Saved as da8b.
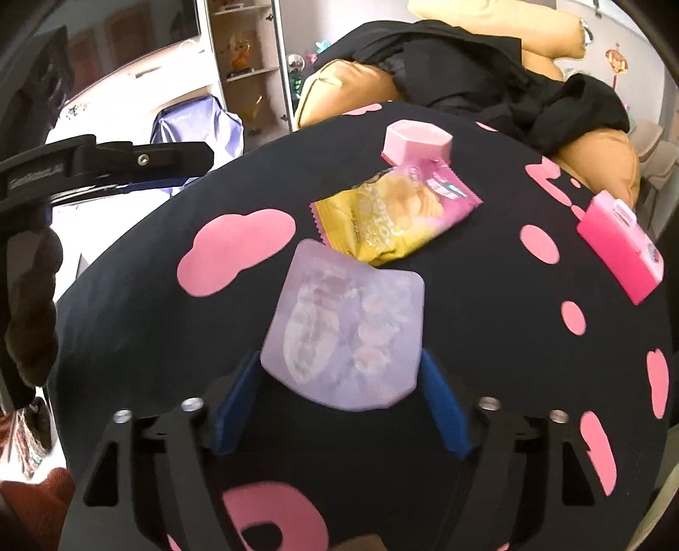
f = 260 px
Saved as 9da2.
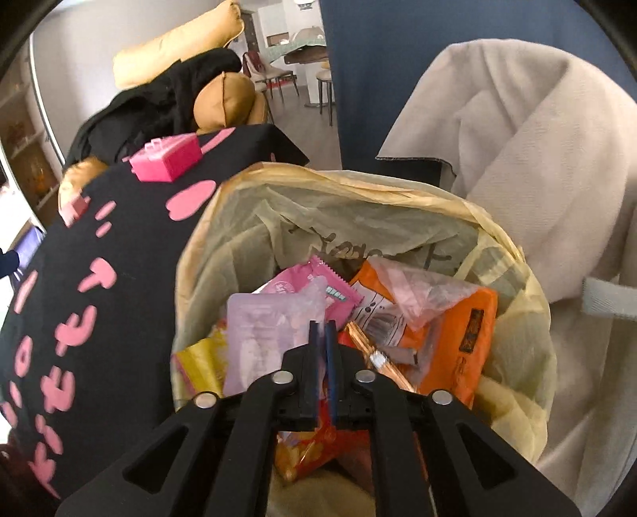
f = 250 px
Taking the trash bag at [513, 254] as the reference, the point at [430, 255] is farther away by 5.4 centimeters.
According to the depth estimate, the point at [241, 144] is 34.0 centimeters from the camera.
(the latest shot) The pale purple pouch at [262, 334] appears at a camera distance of 12.1 centimeters.
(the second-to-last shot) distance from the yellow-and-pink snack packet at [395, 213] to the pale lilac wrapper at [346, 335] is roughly 9.0 centimeters
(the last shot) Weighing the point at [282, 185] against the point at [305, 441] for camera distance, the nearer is the point at [305, 441].
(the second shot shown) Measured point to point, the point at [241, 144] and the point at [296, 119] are 210.5 centimeters apart.
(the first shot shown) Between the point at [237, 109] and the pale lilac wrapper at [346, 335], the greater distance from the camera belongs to the point at [237, 109].
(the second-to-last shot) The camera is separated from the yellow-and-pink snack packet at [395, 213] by 16.7 centimeters.
